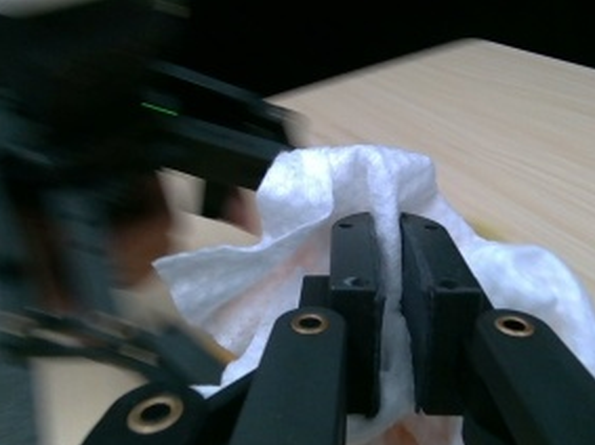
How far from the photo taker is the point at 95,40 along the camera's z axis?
0.442ft

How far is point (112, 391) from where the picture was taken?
24.5 cm

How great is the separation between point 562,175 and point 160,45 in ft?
1.036

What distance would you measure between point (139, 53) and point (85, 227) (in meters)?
0.058

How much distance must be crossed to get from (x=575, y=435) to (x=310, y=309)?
39mm

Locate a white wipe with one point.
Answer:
(354, 192)

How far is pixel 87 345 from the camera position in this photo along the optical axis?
0.122 metres

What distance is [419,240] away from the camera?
8.7cm

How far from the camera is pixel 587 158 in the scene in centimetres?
35.6

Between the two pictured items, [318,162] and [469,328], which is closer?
[469,328]

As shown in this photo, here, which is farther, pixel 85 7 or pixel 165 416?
pixel 85 7

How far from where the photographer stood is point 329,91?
537mm

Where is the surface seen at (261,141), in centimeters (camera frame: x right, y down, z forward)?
(-1.3, -3.0, 16.9)

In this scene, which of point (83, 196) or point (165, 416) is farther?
point (83, 196)

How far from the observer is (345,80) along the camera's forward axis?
22.04 inches

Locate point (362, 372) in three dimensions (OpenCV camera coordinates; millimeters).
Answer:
(11, 24, 73)

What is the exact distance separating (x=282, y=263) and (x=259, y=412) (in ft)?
0.168

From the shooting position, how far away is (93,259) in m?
0.131
